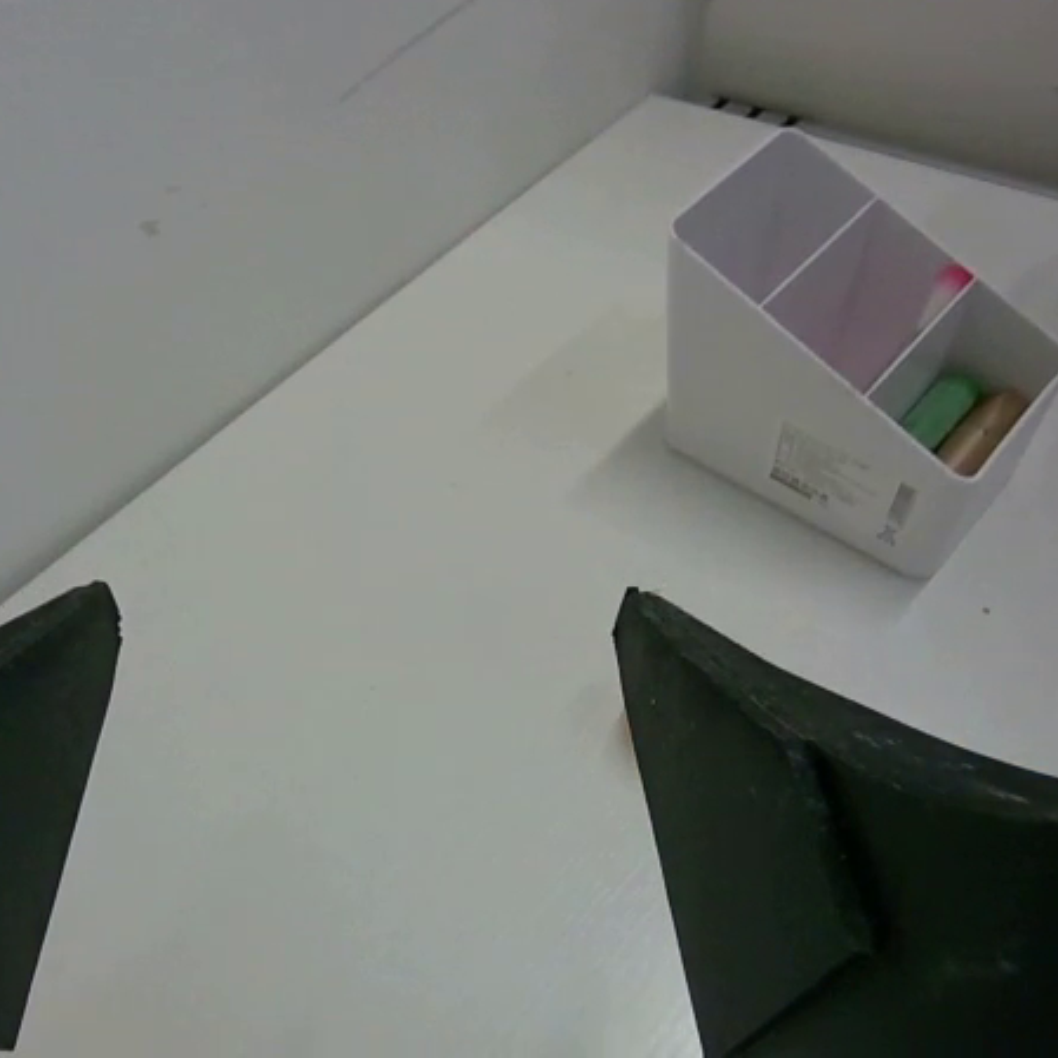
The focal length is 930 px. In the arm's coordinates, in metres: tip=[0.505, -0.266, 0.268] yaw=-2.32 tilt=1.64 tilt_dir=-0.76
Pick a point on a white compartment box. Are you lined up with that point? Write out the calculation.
White compartment box: pixel (856, 340)
Spot straight below the gripper: (540, 1024)
Error right in the picture ~ 0.195 m
Error up in the picture ~ 0.287 m
Picture right, in the arm's axes = (cos(yaw), sin(yaw)) = (cos(-2.32), sin(-2.32)) = (-0.681, -0.732)
Picture up, in the arm's axes = (-sin(yaw), cos(yaw)) = (0.732, -0.681)
Move = error right * picture right + error up * picture up = 0.195 * (-0.681, -0.732) + 0.287 * (0.732, -0.681) = (0.077, -0.338) m
Goal = tip + move = (0.505, -0.266) + (0.077, -0.338) = (0.582, -0.604) m
Length of the move = sqrt(0.077**2 + (-0.338)**2) = 0.347 m
Lined up (within 0.02 m)? 0.347 >= 0.02, so no
